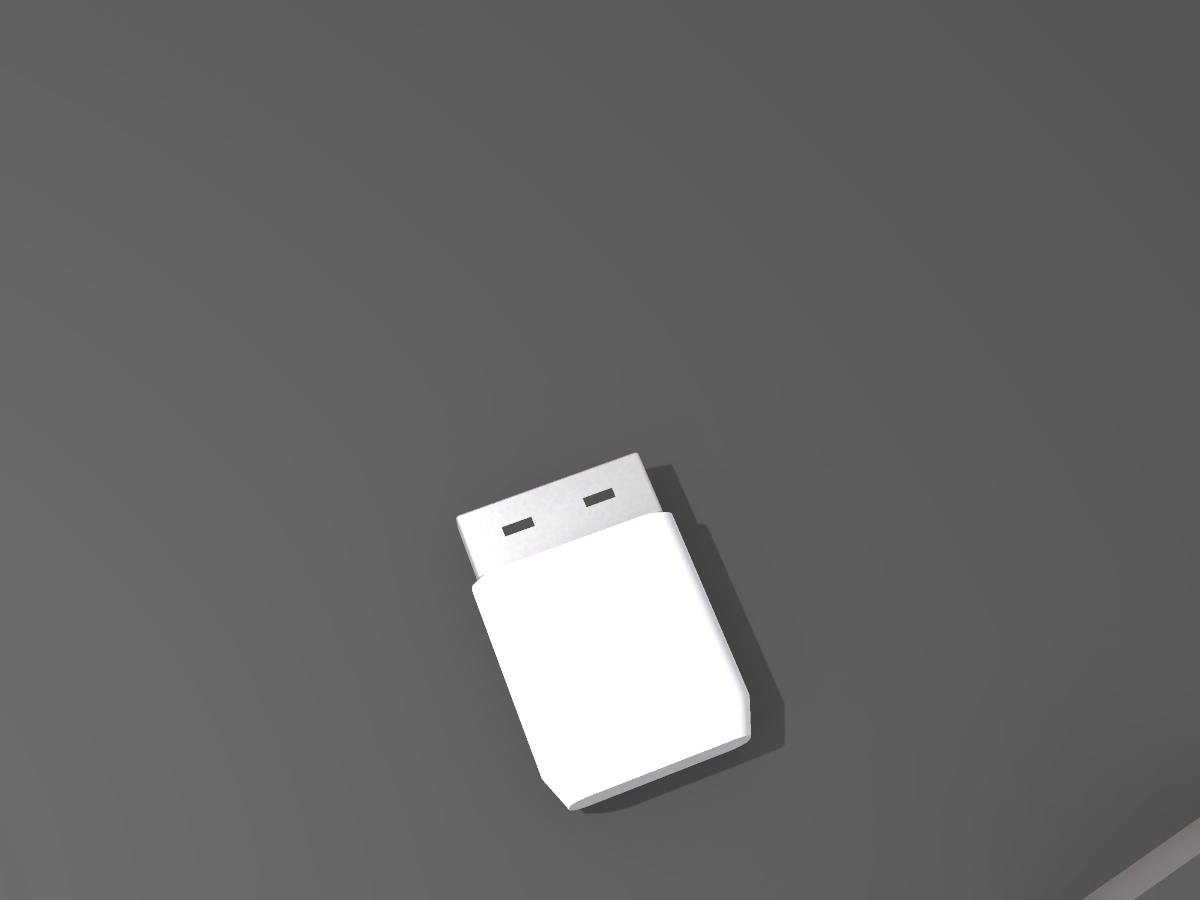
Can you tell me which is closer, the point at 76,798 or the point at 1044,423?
the point at 76,798

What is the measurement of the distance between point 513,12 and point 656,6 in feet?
0.091

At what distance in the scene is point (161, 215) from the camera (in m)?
0.284

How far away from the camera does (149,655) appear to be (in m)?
0.253

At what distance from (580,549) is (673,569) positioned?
0.015 metres

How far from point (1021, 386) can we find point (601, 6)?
0.109 metres

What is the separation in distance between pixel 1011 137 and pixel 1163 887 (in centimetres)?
14.8

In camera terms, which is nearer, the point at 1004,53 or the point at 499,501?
the point at 499,501

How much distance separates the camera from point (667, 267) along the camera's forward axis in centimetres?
28.1

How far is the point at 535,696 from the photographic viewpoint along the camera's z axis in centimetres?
24.0

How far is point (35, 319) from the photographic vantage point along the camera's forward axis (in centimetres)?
27.6

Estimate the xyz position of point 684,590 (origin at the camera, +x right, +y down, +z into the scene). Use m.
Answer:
(0.013, 0.022, 0.247)

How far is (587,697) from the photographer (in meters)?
0.240

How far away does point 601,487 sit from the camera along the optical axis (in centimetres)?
25.5

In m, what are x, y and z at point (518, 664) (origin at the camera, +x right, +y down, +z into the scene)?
(-0.013, 0.033, 0.242)

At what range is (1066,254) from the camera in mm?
283

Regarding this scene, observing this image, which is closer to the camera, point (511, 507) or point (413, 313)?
point (511, 507)
